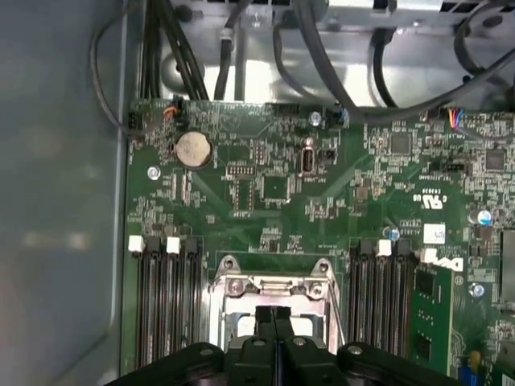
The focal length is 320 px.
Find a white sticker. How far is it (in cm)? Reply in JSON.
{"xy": [433, 231], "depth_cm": 19.0}
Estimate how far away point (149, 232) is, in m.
0.189
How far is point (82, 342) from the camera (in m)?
0.151
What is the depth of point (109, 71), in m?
0.168
